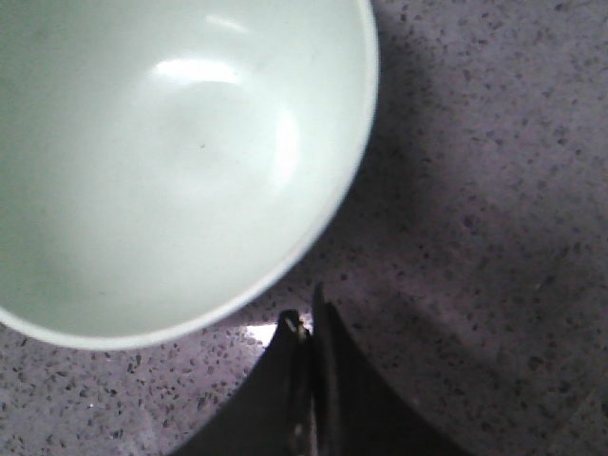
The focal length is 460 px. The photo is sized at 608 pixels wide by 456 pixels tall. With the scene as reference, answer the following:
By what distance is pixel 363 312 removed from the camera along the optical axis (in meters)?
0.14

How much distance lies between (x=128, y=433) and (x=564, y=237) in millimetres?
149

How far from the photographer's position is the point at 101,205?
0.522 feet

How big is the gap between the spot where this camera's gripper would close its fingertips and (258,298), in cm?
3.9

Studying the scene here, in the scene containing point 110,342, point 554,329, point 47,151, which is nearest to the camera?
point 110,342

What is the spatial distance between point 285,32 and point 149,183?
0.07m

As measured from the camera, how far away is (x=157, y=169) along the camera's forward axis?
0.17 meters

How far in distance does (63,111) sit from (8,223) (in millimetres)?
47

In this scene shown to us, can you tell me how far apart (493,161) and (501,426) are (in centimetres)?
7.7

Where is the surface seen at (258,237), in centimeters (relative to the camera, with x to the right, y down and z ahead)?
(-1.5, 0.6, 14.3)

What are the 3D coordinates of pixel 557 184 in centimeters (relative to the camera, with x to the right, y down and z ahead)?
(7.4, -1.0, 14.0)

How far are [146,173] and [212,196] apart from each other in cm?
2.7

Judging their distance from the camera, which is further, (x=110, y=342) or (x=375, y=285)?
(x=375, y=285)

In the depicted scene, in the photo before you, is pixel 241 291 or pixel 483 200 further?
pixel 483 200

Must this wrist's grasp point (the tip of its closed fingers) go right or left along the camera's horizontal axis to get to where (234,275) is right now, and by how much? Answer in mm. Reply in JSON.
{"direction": "left", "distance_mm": 21}

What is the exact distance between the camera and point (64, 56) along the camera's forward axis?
16.1 centimetres

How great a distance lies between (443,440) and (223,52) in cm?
14.1

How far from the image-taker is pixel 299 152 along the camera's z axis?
0.15m

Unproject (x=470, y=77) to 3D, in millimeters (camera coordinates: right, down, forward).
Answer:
(53, -45, 151)

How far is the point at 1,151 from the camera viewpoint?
0.15m

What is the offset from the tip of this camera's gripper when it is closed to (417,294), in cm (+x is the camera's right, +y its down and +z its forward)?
(3.3, -0.8, 2.5)

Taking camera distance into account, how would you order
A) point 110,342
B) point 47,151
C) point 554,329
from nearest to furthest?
point 110,342 → point 554,329 → point 47,151

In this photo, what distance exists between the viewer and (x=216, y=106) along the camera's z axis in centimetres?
16.5

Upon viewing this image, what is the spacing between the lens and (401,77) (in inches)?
6.14

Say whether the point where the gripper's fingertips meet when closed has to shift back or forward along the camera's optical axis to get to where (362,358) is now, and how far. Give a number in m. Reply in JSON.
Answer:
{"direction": "back", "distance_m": 0.028}

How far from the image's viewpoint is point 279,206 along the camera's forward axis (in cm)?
14.9
